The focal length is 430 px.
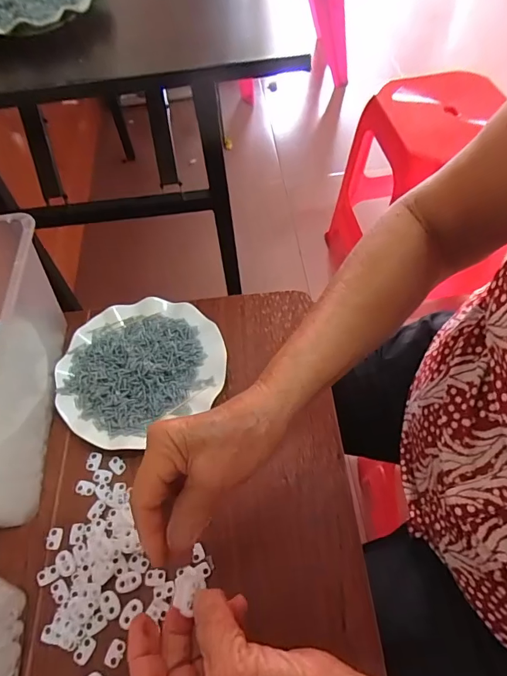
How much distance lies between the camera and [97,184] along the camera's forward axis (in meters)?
1.688

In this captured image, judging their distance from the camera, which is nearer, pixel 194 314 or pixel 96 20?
pixel 194 314

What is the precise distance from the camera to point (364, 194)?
49.60 inches

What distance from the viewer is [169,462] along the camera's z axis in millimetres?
260

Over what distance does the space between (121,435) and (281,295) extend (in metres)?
0.258

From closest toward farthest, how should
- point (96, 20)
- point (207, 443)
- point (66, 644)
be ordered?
point (207, 443) → point (66, 644) → point (96, 20)

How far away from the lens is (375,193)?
1266mm

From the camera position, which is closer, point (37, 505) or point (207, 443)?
point (207, 443)

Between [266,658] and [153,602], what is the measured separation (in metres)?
0.191

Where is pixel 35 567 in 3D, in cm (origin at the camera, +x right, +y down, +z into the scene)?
(-19.9, 21.0, 38.7)

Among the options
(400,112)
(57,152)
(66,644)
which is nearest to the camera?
(66,644)

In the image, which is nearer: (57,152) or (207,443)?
(207,443)

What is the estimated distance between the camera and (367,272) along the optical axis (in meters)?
0.314

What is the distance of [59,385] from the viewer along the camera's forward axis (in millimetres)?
473

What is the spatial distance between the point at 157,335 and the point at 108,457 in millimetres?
140

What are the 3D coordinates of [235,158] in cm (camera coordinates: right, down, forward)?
(-7.6, -74.2, 181.0)

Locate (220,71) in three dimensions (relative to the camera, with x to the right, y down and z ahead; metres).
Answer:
(-0.035, -0.277, 0.459)

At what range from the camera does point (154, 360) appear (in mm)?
470

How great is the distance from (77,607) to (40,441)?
165mm

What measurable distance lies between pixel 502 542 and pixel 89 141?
1609mm

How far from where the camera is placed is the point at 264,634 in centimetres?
34.2

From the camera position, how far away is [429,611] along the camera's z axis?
37.5 centimetres

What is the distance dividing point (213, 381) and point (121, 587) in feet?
0.683
